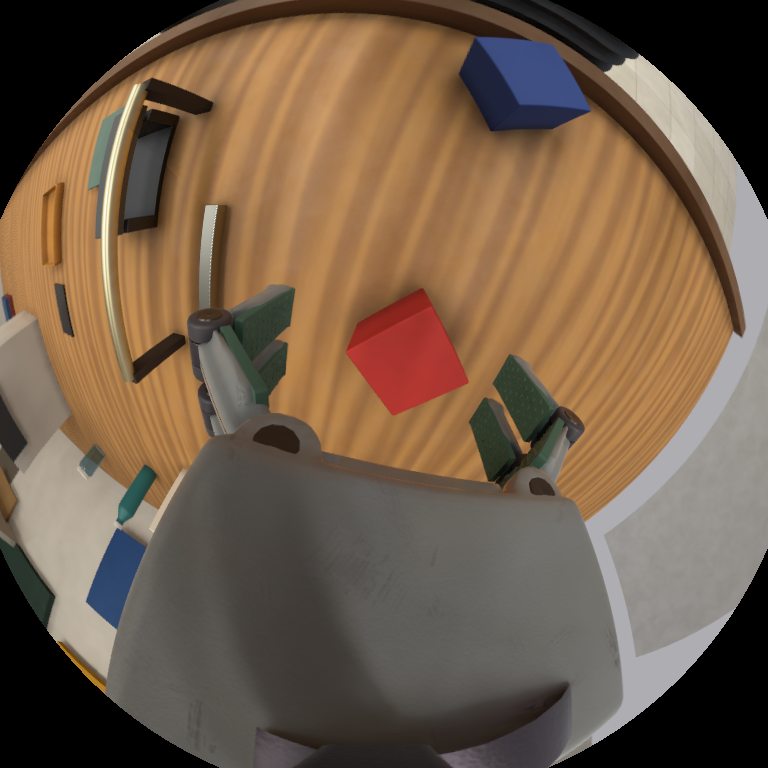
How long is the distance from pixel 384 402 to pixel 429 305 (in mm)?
110

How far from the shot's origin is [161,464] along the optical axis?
56.0 centimetres

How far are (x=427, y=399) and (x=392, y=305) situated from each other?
11.1 centimetres

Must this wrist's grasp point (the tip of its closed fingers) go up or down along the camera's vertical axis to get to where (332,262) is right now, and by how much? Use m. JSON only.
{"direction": "up", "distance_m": 0.126}

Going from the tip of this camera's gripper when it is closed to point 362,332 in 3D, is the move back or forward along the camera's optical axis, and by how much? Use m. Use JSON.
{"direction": "forward", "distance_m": 0.122}

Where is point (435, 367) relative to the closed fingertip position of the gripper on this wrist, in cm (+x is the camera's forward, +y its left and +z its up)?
(10.7, -4.4, 0.5)

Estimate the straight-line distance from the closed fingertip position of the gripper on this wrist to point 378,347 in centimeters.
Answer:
10.2

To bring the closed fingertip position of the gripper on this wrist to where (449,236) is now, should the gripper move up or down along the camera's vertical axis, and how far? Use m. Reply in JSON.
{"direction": "up", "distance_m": 0.149}

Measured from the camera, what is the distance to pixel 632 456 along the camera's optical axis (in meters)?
0.444

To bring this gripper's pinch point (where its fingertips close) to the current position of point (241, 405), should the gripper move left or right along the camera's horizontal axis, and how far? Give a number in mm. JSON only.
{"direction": "left", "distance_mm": 36}

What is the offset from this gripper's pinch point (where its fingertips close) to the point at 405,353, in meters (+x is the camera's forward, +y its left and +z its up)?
(0.101, -0.014, 0.017)

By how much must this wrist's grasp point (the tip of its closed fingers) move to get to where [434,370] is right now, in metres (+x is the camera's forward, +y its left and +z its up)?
(0.109, -0.043, 0.002)

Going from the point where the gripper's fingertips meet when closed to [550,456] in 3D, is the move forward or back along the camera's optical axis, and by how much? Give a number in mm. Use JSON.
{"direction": "back", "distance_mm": 69}

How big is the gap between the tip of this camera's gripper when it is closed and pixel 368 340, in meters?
0.101

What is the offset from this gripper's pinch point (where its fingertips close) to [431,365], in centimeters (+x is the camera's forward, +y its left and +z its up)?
(10.6, -4.0, 0.6)

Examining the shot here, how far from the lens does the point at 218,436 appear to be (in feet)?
0.111

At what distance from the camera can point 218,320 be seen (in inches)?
2.52

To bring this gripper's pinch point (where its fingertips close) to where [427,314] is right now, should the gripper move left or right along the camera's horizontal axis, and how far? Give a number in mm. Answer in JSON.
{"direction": "right", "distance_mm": 32}

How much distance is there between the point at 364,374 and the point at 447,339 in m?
0.086

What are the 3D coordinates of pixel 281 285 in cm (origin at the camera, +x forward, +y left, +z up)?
(10.2, 4.6, 4.5)
